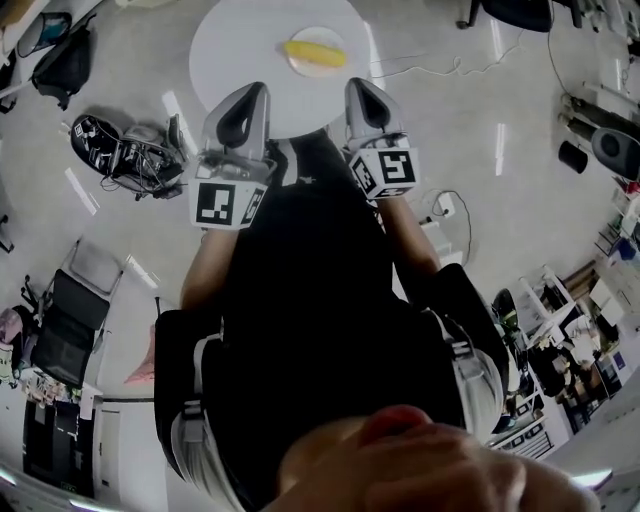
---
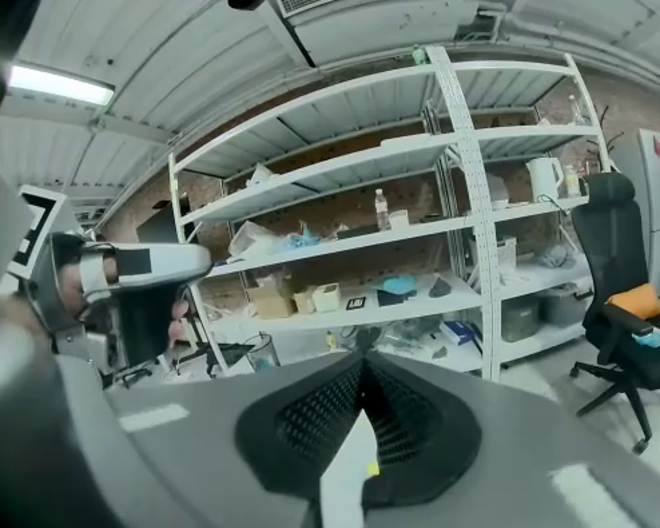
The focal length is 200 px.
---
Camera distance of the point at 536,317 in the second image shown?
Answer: 796 mm.
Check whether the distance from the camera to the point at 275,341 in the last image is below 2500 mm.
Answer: Yes.
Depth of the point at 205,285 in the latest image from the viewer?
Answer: 2269 mm.
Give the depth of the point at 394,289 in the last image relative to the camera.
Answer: 1018 mm.
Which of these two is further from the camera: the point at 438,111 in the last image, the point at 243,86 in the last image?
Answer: The point at 243,86 in the last image.
